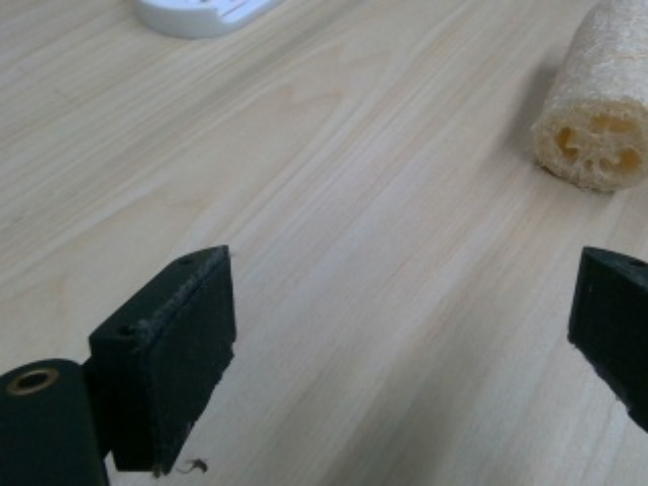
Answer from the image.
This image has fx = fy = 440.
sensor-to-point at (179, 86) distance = 20.8cm
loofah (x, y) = (616, 96)
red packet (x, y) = no red packet in view
